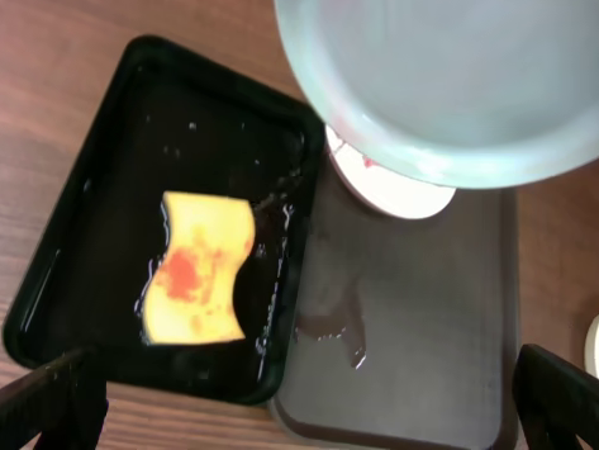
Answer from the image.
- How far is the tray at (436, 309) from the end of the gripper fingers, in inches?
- From the end effector fingertips to the tray at (436, 309) it is 14.9 inches.
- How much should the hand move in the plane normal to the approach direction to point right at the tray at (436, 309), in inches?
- The alignment correction needed for the tray at (436, 309) in the gripper frame is 5.3 inches right and 8.2 inches down.
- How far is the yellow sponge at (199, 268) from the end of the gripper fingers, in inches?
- From the end effector fingertips to the yellow sponge at (199, 268) it is 9.1 inches.
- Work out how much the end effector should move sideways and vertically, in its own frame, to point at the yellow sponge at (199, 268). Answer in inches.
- Aligning the claw with the yellow sponge at (199, 268) in gripper coordinates takes 3.3 inches left and 3.8 inches down.
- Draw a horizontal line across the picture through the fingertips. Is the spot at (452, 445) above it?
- No.
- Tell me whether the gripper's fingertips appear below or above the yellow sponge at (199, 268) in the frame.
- In the frame, the gripper's fingertips are below the yellow sponge at (199, 268).
